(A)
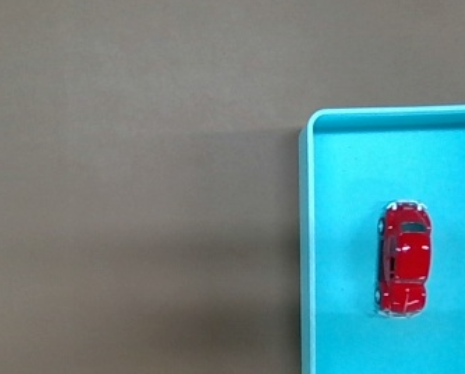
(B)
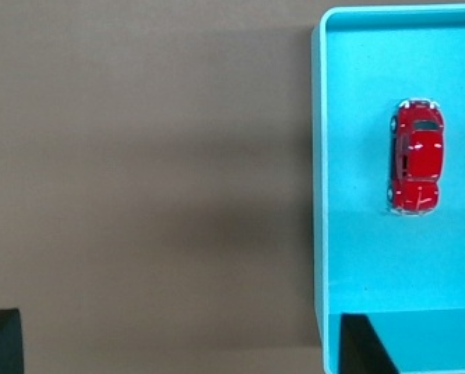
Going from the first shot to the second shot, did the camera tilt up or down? down
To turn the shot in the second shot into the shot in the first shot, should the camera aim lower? no
